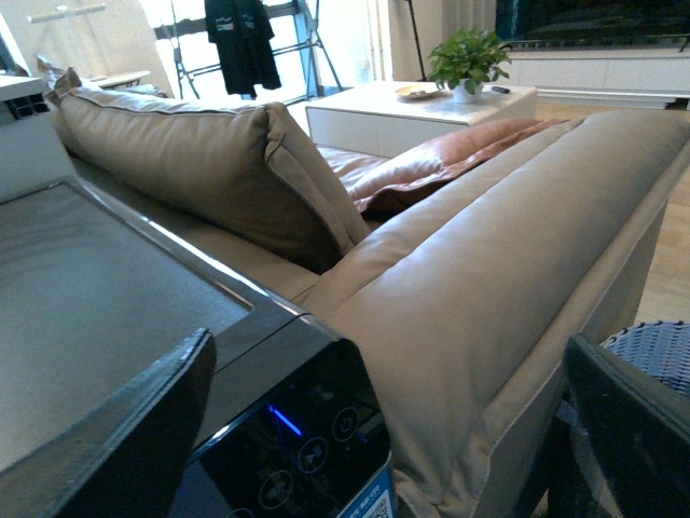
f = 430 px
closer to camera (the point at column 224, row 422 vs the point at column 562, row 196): The point at column 224, row 422.
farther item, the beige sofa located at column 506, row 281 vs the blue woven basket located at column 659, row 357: The blue woven basket.
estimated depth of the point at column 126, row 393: 75 mm.
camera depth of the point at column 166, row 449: 79 mm.
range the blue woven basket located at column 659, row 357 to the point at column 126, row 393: 1035 mm.
